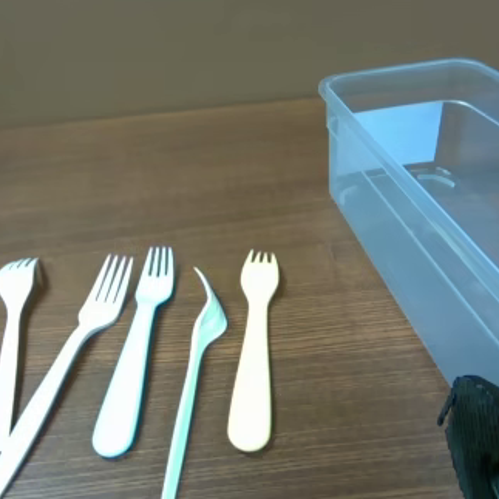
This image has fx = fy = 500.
Q: How far ahead of the fingertips is the white fork at (115, 430), measured along the gripper's pointing direction? Answer in a sentence.
A: I'd say 4.7 inches.
Q: What vertical offset, in the gripper frame, lies between the white fork at (115, 430) and the gripper's approach axis? Answer in a sentence.
A: Moving 5.7 inches down aligns it.
Q: Tell me whether the white fork at (115, 430) is left or right of the end effector. Tell me briefly.
A: Easy: left.
